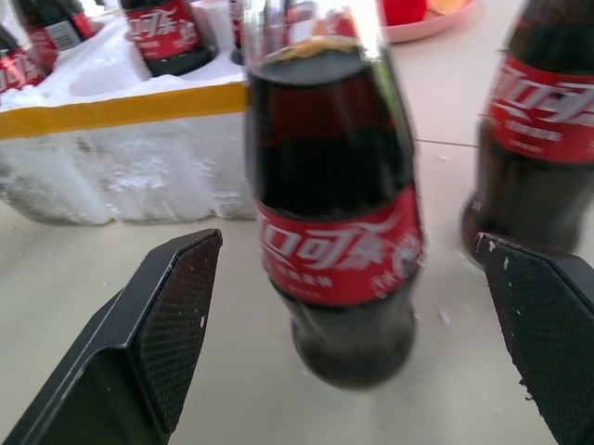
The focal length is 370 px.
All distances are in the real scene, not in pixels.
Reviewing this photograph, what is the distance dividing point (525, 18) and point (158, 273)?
0.149 meters

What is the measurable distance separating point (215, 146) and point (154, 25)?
0.413 feet

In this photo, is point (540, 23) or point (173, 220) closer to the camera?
point (540, 23)

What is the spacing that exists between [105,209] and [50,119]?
0.249ft

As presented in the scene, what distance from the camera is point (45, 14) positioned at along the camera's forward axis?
28.1 cm

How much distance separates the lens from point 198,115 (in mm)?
192

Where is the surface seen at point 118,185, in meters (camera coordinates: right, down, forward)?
(-0.115, -0.024, 0.241)

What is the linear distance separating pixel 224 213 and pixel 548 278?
20.6 centimetres

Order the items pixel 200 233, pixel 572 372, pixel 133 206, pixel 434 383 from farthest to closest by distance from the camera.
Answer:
pixel 133 206 > pixel 434 383 > pixel 200 233 > pixel 572 372

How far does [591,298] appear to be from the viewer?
0.063m

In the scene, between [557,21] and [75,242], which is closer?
[557,21]

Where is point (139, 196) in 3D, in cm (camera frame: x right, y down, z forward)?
(-10.3, -1.8, 24.6)

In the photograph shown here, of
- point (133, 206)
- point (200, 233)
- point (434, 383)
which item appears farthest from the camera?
point (133, 206)

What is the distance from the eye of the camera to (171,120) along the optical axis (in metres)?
0.196

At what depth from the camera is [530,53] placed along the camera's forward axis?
130 millimetres

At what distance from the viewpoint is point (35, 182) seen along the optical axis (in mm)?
245

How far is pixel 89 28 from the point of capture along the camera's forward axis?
1.016ft

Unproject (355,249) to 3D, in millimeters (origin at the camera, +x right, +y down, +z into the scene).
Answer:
(18, 8, 104)

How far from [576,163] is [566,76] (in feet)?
0.118

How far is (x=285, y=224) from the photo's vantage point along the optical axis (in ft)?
0.336

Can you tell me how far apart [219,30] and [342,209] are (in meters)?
0.256

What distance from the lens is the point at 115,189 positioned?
0.798 feet

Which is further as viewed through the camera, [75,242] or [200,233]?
[75,242]
